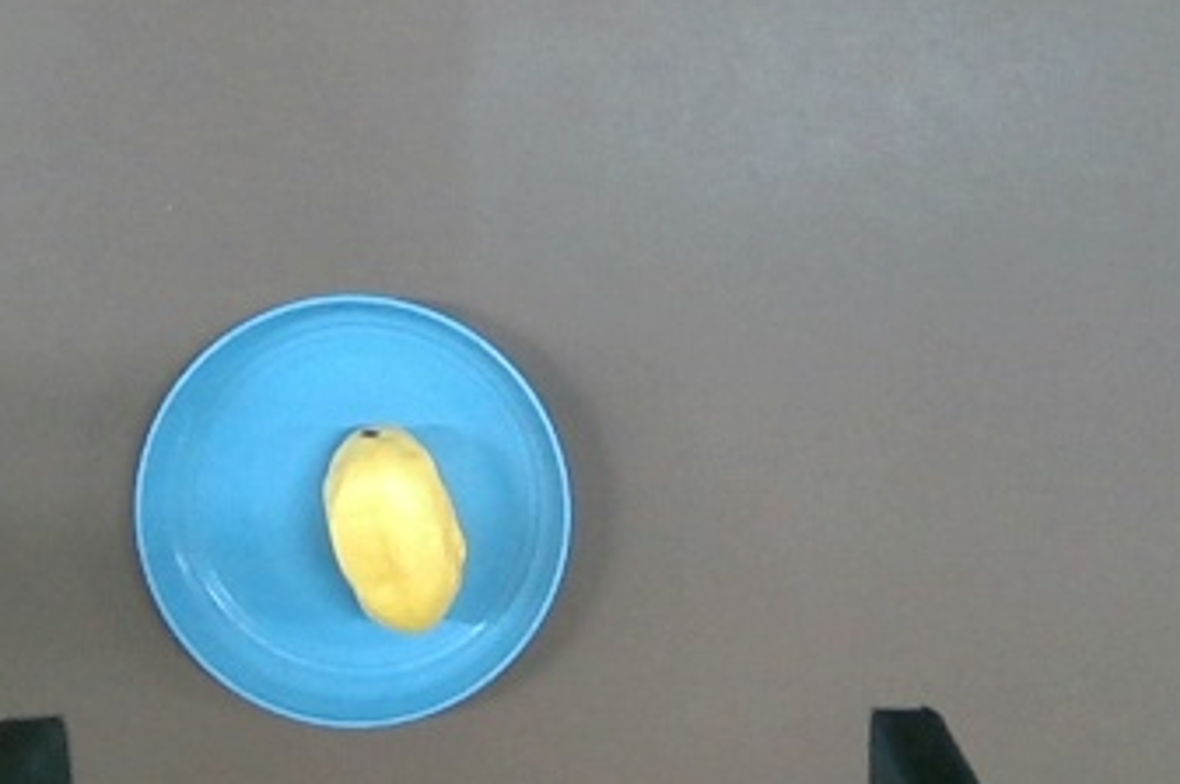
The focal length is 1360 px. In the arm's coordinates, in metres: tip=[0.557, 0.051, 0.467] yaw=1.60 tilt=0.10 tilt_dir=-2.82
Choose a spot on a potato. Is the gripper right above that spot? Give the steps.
Potato: pixel (397, 526)
Where the gripper would land: (559, 354)
Gap right in the image ≈ -0.067 m
Gap up in the image ≈ -0.066 m
Image right, in the arm's axes = (cos(yaw), sin(yaw)) = (cos(1.60), sin(1.60)) = (-0.029, 1.000)
Image up, in the arm's axes = (-sin(yaw), cos(yaw)) = (-1.000, -0.029)
Move = gap right × image right + gap up × image up = -0.067 × (-0.029, 1.000) + (-0.066) × (-1.000, -0.029) = (0.068, -0.065) m
New position = tip + move = (0.557, 0.051) + (0.068, -0.065) = (0.625, -0.014) m
Distance to move = √(0.068² + (-0.065)²) = 0.094 m
Lined up (within 0.02 m)? 0.094 ≥ 0.02, so no
